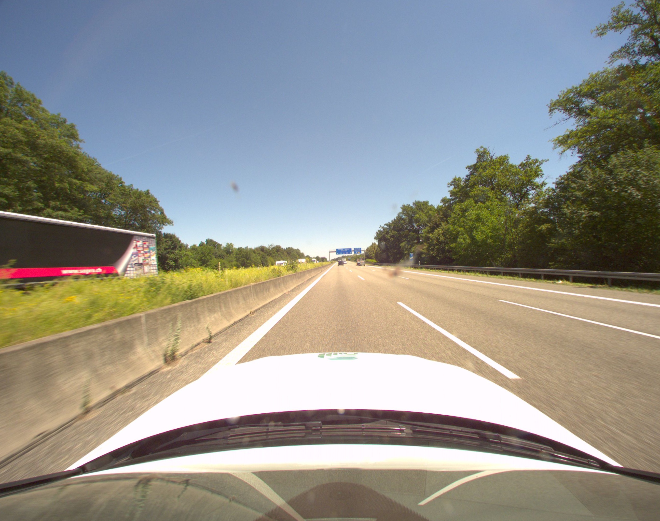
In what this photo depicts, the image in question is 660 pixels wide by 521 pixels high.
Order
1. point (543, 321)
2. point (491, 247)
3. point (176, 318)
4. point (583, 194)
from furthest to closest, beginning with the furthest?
1. point (491, 247)
2. point (583, 194)
3. point (543, 321)
4. point (176, 318)

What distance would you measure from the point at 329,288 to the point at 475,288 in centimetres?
779

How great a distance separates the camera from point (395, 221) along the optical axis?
7254cm

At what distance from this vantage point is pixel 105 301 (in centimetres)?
348

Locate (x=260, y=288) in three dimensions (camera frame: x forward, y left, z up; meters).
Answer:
(9.02, 2.70, -1.07)

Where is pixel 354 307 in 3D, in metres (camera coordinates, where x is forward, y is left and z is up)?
(8.27, -0.66, -1.60)

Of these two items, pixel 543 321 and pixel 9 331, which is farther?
pixel 543 321

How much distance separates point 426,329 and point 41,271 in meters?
14.9

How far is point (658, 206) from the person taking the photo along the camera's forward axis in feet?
43.7

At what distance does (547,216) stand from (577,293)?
52.6 feet

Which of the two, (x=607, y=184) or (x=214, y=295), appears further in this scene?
(x=607, y=184)

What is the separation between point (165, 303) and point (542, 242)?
28.5 meters

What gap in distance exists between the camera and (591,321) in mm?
5748

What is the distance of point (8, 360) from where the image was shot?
6.92ft

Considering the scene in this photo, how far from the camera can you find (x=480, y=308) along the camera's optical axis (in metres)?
7.64

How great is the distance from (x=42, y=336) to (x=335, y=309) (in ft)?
20.2

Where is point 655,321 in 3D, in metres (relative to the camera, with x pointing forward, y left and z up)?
(5.67, -7.37, -1.42)

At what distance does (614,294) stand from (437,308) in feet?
26.7

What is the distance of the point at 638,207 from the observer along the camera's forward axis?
44.2 ft

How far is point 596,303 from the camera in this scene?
26.2 feet

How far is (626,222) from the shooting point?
14036 mm

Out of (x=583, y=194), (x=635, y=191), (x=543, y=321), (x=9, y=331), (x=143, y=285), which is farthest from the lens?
(x=583, y=194)

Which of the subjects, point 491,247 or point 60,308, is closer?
point 60,308
